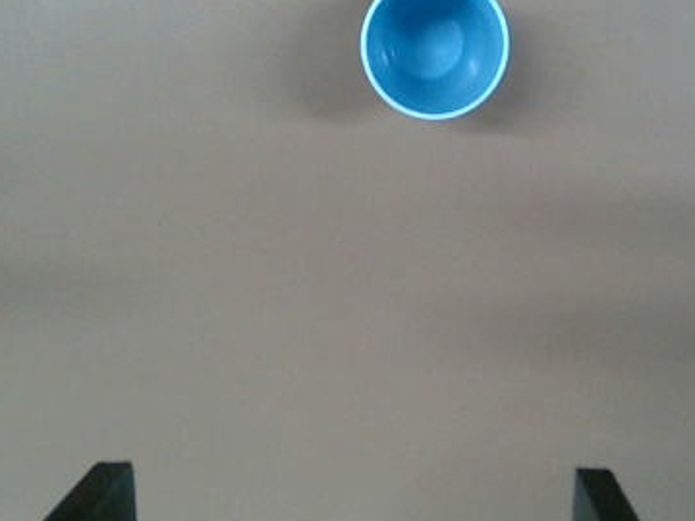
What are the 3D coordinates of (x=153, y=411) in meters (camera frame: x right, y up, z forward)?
(-0.144, -0.113, 0.581)

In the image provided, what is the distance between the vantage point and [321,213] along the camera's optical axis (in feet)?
1.73

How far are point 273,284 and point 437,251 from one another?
0.12 meters

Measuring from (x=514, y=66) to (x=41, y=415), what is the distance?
43.2 centimetres

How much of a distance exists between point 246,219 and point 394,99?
168mm

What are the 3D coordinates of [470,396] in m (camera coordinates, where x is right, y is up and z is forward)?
(0.093, -0.102, 0.563)

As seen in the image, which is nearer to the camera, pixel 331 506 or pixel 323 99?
pixel 323 99

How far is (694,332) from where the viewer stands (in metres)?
0.54

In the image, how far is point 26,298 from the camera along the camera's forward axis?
22.01 inches

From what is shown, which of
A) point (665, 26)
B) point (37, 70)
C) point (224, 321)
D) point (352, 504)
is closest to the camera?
point (665, 26)

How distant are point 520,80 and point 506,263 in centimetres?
13.0

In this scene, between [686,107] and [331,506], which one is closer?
[686,107]

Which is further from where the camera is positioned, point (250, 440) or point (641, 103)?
point (250, 440)

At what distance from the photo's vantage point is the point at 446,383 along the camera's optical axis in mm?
561

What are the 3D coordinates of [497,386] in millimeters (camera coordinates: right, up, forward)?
(113, -94, 560)

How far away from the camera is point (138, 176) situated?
1.727 ft

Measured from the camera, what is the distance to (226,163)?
1.706ft

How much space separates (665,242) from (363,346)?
23.1 cm

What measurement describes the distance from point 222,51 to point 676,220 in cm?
33.6

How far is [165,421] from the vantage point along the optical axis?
22.97 inches

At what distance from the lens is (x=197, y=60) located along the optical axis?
50.0 centimetres

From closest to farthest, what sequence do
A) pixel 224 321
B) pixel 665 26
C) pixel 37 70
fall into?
pixel 665 26, pixel 37 70, pixel 224 321

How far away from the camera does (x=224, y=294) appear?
21.63 inches
